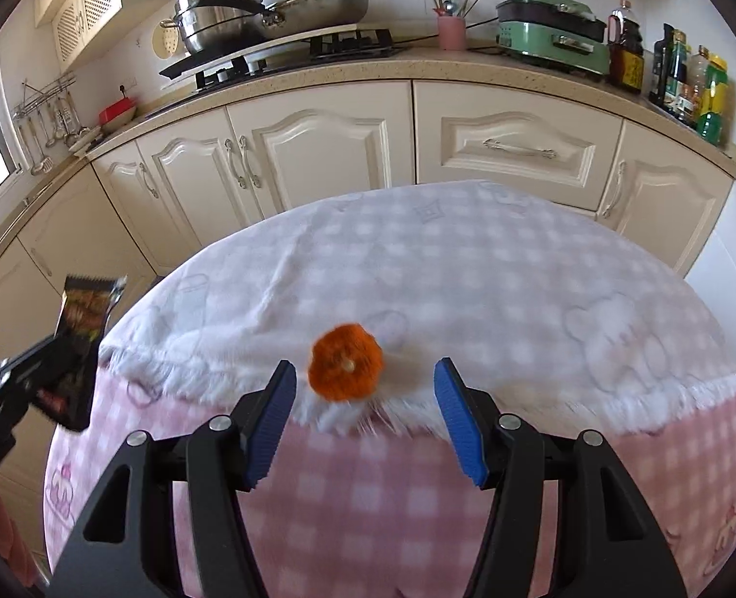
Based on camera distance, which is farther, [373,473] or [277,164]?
[277,164]

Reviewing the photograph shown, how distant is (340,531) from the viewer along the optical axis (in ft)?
0.317

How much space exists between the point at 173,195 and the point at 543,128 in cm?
99.1

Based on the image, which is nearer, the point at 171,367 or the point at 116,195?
the point at 171,367

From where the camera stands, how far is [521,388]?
4.96 inches

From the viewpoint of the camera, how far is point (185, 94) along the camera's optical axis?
985 mm

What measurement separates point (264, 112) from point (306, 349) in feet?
1.873

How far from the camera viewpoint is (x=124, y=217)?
913 mm

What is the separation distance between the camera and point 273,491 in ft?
0.357

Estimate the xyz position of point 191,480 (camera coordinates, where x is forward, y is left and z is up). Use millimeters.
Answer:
(52, 41, -43)

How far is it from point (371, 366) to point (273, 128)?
594 millimetres

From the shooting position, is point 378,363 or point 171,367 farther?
point 171,367

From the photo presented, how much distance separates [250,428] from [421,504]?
78mm

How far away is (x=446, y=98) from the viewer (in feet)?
1.364

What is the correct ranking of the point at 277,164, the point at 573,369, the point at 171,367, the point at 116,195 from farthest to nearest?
1. the point at 116,195
2. the point at 277,164
3. the point at 171,367
4. the point at 573,369

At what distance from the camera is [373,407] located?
0.427 feet

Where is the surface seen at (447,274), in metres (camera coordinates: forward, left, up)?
(0.177, -0.048, 0.015)

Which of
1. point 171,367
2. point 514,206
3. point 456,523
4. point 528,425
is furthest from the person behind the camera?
point 514,206

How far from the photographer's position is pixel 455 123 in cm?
44.8

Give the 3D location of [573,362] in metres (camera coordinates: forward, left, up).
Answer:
(0.128, -0.108, -0.034)

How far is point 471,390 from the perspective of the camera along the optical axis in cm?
9.2

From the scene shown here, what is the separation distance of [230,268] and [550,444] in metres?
0.214

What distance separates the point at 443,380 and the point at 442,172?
1.716 feet
